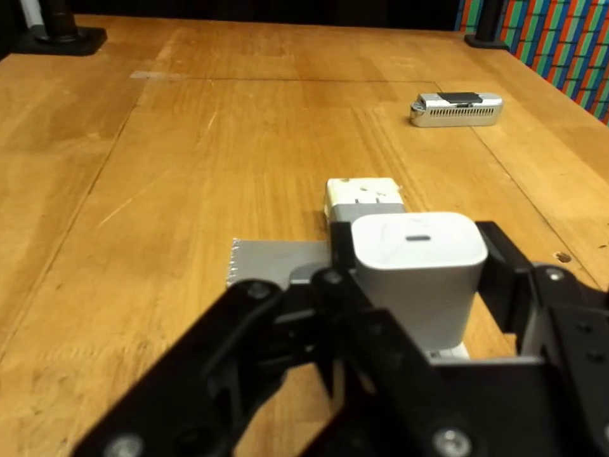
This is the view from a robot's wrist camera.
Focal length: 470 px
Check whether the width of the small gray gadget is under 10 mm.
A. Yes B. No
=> B. No
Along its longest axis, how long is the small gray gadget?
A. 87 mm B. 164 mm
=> A. 87 mm
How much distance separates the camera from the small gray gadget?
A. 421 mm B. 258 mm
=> A. 421 mm
